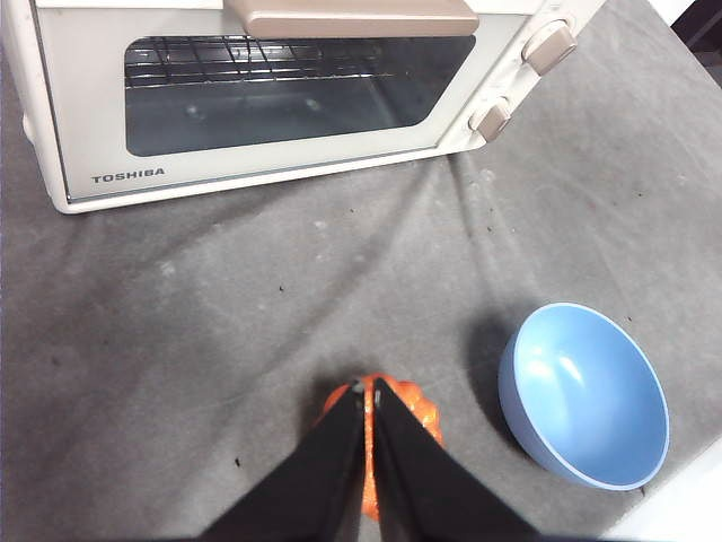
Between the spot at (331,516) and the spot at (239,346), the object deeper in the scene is the spot at (239,346).
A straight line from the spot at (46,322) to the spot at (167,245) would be 8.9 cm long.
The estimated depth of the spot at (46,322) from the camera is 31.3 cm.
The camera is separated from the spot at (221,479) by 30.8 cm.
